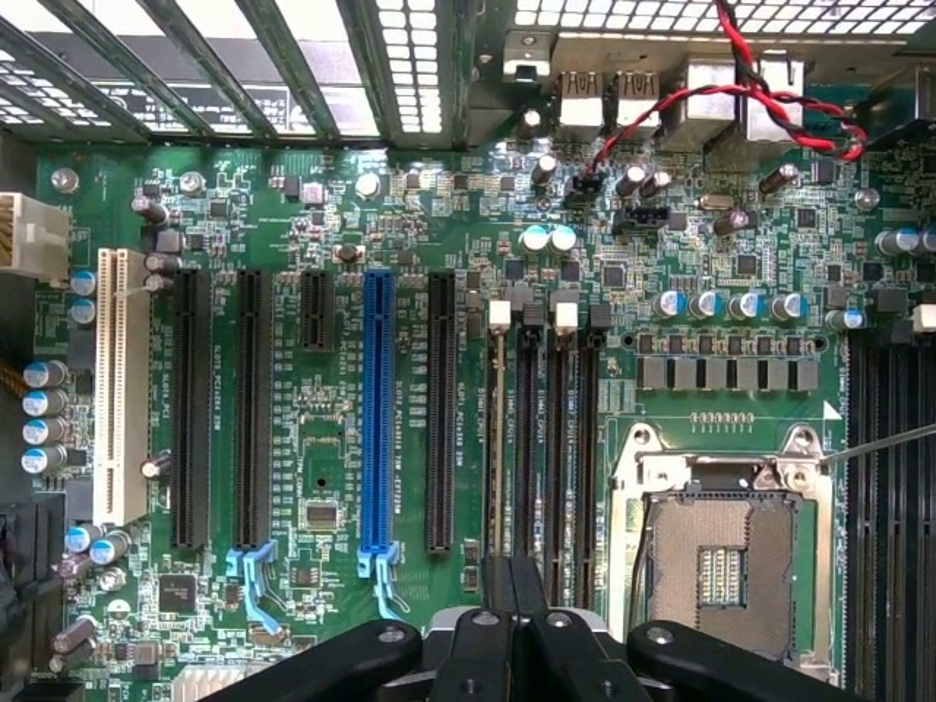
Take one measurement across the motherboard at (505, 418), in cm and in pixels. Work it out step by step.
Real size ≈ 26.8 cm
Edge pixels: (44, 424), (846, 414)
Size in the image = √((846 − 44)² + (424 − 414)²) = 802 px
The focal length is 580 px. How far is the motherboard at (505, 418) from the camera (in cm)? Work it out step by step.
Distance = focal length × real size ÷ size in the image = 580 × 26.8 ÷ 802 = 19.4 cm
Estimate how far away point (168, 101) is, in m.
0.164
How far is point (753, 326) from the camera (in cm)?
19.7
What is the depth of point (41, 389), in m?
0.184
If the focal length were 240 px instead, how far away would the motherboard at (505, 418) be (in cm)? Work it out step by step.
Distance = focal length × real size ÷ size in the image = 240 × 26.8 ÷ 802 = 8.0 cm
